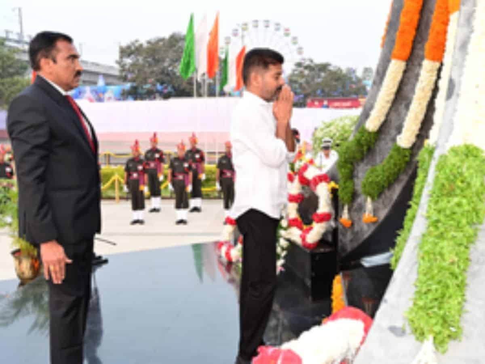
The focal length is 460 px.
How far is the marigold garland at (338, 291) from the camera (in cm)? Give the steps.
Opposite edges: (337, 274), (339, 310)
Physical span ≈ 26.6 cm
Apparent span = sqrt((339 - 337)^2 + (310 - 274)^2) = 36 px
Depth = focal length * physical span / apparent span = 460 * 26.6 / 36 = 339.9 cm
